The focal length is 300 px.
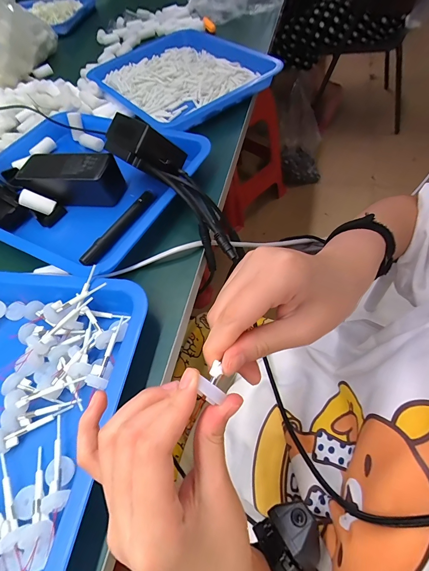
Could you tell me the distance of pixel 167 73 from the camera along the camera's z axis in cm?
57.3

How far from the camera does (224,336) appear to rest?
0.540ft

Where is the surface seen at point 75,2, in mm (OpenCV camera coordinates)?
(-403, -824, 868)

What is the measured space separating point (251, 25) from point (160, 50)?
0.24m

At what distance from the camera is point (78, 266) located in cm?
31.8

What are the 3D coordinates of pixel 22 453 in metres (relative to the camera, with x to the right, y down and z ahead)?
(-0.160, 0.140, 0.249)

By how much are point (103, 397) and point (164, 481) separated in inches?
2.54

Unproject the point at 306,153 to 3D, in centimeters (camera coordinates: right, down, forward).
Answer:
(45.2, -64.6, 146.5)

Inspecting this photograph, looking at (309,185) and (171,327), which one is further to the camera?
(309,185)

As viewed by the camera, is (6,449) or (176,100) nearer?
(6,449)

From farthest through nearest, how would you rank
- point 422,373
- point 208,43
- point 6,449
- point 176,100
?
point 208,43 → point 176,100 → point 6,449 → point 422,373

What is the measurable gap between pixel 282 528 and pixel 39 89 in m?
0.81

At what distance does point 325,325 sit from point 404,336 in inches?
5.56

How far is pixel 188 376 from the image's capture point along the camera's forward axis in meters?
0.16

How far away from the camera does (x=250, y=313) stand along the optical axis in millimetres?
163

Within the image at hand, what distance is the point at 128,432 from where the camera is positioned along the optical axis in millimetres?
147

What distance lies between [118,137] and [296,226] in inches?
46.49

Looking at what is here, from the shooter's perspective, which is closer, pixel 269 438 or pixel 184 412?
pixel 184 412

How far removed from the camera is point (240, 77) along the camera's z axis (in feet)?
1.74

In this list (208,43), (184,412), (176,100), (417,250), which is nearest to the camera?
(184,412)

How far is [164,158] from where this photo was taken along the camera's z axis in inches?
14.74

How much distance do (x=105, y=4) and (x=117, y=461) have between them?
1617 mm

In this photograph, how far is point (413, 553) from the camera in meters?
0.17
